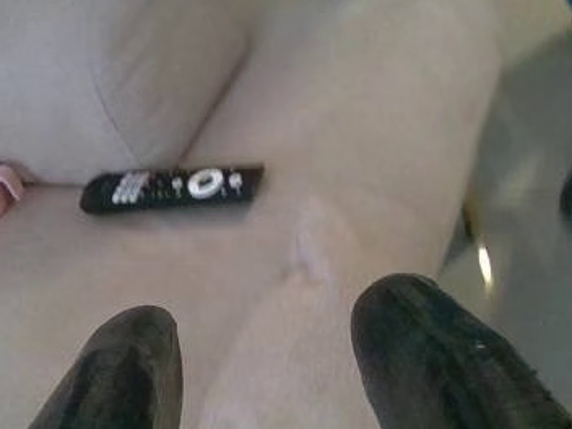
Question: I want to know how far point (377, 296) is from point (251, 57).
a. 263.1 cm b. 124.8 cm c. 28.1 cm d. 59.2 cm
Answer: d

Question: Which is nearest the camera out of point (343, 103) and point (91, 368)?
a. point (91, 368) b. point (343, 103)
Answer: a

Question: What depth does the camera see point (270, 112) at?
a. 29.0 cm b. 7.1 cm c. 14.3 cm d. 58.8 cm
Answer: d

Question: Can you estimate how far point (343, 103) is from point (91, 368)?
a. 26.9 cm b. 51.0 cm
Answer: b

